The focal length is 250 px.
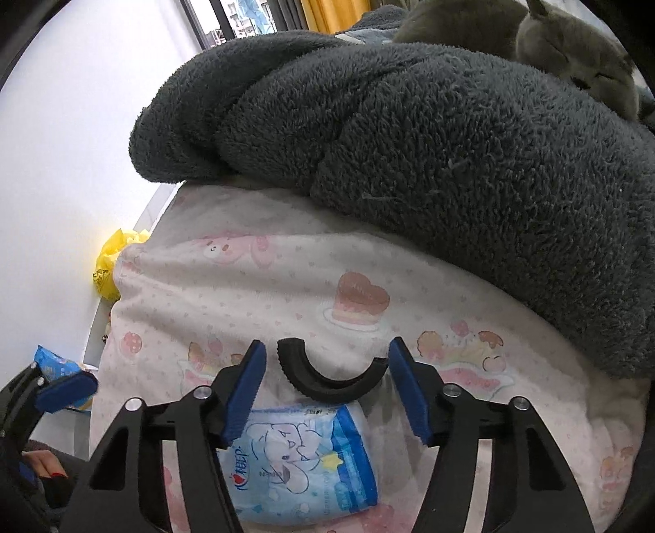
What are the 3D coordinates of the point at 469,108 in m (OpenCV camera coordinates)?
(0.061, -0.073, 0.078)

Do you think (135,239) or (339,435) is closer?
(339,435)

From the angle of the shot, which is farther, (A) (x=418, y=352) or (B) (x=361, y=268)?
(B) (x=361, y=268)

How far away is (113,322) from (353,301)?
0.691 feet

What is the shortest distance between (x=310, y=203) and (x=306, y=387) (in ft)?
0.45

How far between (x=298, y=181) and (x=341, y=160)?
2.01 inches

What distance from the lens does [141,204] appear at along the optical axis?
1.02 meters

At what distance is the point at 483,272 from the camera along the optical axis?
0.11 meters

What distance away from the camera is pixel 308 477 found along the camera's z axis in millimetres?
79

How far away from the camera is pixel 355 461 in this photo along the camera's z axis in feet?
0.27

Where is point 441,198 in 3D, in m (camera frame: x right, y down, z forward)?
(0.053, -0.036, 0.103)

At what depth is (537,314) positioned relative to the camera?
0.10m

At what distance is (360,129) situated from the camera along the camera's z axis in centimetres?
11.5

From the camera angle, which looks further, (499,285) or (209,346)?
(209,346)

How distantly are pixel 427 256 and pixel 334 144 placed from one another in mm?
83

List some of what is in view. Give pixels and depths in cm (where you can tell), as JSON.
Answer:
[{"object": "blue-and-white tissue packet", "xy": [303, 464], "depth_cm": 8.2}, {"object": "dark fleece blanket", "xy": [450, 143], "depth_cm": 8.8}, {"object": "grey cat", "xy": [574, 53]}, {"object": "yellow bag", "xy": [108, 262]}, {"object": "pink cartoon bedsheet", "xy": [286, 287], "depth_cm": 14.7}]

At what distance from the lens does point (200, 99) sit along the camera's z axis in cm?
15.1

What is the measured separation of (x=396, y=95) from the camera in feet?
0.31
